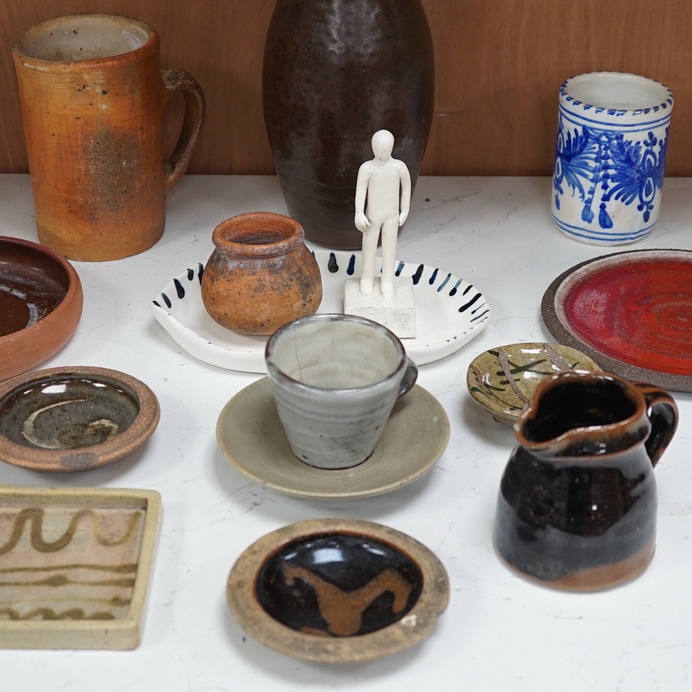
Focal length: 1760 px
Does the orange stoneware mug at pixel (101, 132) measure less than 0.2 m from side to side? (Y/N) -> Y
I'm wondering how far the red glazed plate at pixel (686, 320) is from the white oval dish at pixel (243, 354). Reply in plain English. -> The white oval dish at pixel (243, 354) and the red glazed plate at pixel (686, 320) sit about 0.298 m from each other.
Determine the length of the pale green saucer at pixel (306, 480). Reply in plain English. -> Judging from the image, the pale green saucer at pixel (306, 480) is about 0.133 m long.
